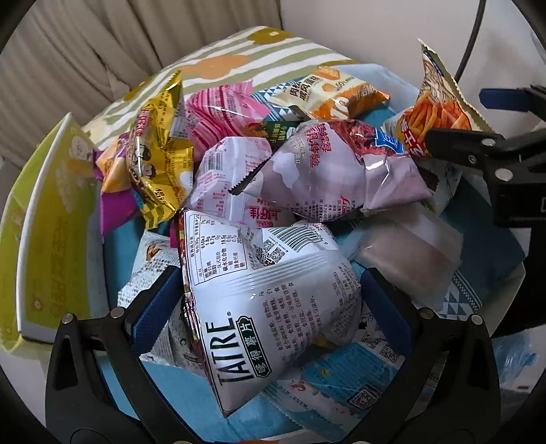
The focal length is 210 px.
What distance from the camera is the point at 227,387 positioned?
61 millimetres

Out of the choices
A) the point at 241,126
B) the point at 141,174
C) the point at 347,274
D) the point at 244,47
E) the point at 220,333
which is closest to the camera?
the point at 220,333

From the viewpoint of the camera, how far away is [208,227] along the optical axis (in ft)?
0.333

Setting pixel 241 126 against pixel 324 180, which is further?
pixel 241 126

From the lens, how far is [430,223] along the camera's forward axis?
12.5cm

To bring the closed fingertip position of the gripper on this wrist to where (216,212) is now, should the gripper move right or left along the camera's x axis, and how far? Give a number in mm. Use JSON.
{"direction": "left", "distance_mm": 36}

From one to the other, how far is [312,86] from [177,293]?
0.684 feet

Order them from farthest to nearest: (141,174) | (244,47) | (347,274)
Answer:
(244,47) > (141,174) > (347,274)

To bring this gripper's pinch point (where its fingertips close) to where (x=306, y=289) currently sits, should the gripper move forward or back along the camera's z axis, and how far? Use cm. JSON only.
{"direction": "back", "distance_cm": 4.9}

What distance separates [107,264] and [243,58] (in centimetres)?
89.5

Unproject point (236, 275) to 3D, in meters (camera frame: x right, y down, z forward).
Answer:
(-0.015, 0.027, 0.081)

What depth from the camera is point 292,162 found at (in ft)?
0.377

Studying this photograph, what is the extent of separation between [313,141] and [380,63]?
34.52 inches

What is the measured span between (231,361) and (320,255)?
0.062 m

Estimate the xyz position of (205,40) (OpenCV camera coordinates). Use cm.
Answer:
(-44.1, -110.5, 99.9)

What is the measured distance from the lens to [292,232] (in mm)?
117

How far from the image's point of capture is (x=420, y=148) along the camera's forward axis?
115 mm

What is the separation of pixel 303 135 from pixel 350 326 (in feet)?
0.358

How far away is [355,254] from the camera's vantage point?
141 millimetres

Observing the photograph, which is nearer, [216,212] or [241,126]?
[216,212]

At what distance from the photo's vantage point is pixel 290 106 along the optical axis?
0.667ft

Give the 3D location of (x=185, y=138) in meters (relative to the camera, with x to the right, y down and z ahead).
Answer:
(-0.066, -0.053, 0.142)

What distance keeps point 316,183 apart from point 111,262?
240 millimetres

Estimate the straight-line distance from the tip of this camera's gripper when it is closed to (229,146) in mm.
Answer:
91

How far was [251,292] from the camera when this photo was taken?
0.077 metres

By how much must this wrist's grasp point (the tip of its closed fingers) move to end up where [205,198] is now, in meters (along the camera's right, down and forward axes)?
(-0.044, -0.042, 0.004)

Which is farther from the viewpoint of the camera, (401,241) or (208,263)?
(401,241)
